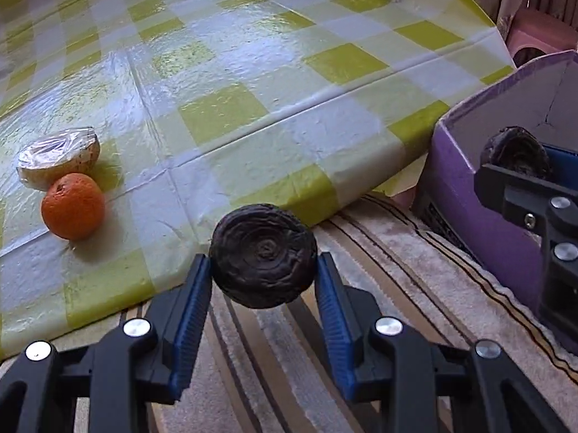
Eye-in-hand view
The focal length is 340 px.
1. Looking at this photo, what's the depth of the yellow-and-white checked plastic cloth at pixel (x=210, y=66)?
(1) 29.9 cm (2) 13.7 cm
1
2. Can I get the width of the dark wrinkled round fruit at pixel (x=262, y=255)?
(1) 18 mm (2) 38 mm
2
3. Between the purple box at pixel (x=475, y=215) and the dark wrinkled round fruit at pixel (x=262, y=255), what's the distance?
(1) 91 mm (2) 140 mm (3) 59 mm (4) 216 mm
2
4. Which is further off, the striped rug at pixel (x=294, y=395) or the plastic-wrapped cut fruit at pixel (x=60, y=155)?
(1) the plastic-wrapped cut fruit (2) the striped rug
1
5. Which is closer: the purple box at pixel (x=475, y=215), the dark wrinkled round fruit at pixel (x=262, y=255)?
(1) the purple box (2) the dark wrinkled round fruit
2
